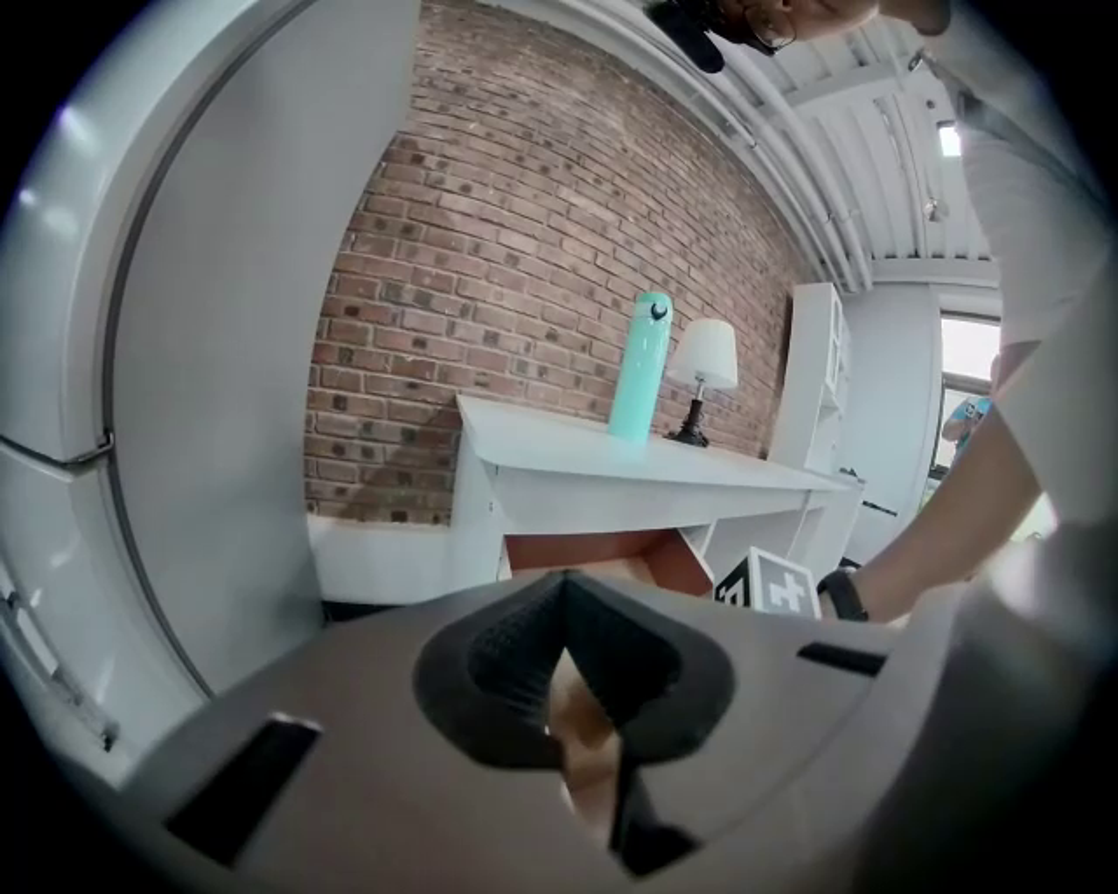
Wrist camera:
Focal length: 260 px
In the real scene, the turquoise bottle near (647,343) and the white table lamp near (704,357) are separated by 39.0 centimetres, point to point.
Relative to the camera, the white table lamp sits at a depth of 63.4 centimetres.
